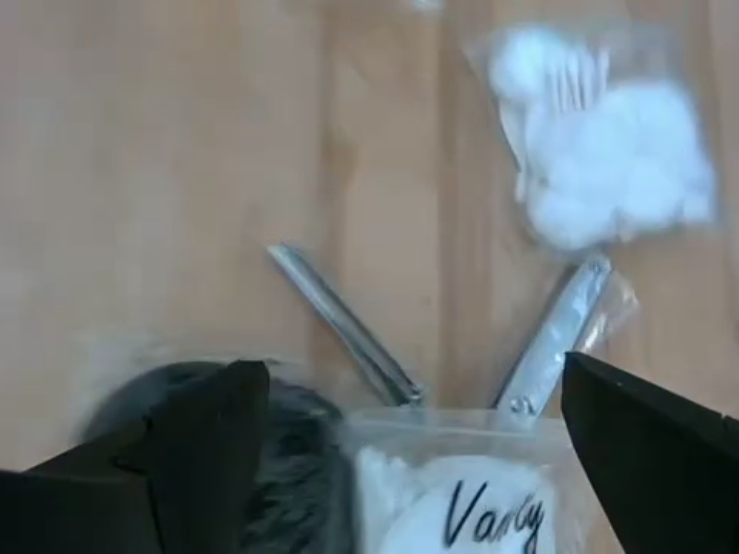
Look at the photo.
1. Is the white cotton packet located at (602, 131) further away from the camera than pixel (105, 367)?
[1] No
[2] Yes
[2]
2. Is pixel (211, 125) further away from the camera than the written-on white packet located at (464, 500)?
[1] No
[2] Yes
[2]
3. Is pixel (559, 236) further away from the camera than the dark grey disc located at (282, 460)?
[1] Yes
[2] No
[1]
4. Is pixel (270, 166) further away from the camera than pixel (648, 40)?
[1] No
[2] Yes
[1]
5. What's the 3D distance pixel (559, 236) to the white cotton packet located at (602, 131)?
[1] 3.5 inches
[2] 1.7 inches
[2]
